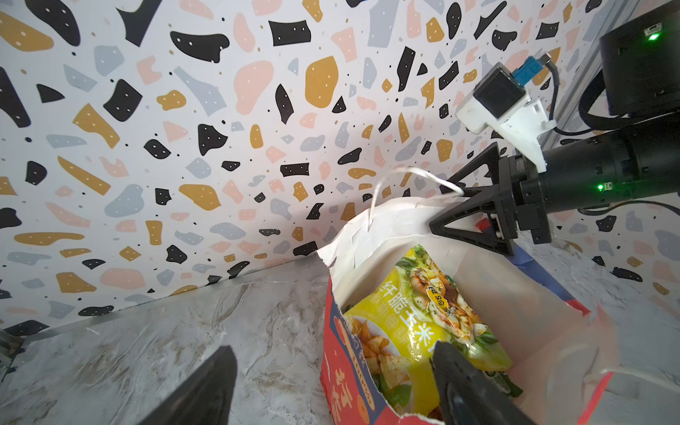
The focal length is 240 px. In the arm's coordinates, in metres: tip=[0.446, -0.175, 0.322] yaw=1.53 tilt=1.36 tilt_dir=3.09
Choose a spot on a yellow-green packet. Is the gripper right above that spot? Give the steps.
Yellow-green packet: at (415, 321)
Going straight down, the gripper lands: below the image
Offset right in the image ≈ 0.080 m
Offset up in the image ≈ 0.080 m
Image right, in the arm's axes = (cos(yaw), sin(yaw)) = (cos(1.53), sin(1.53)) = (0.041, 0.999)
Image up, in the arm's axes = (-sin(yaw), cos(yaw)) = (-0.999, 0.041)
Move = offset right · image right + offset up · image up = 0.080 · (0.041, 0.999) + 0.080 · (-0.999, 0.041) = (-0.077, 0.083) m
Target = tip + move = (0.446, -0.175) + (-0.077, 0.083) = (0.369, -0.092) m
Distance to move = √((-0.077)² + 0.083²) = 0.113 m
Lined up (within 0.02 m)? 0.113 ≥ 0.02, so no
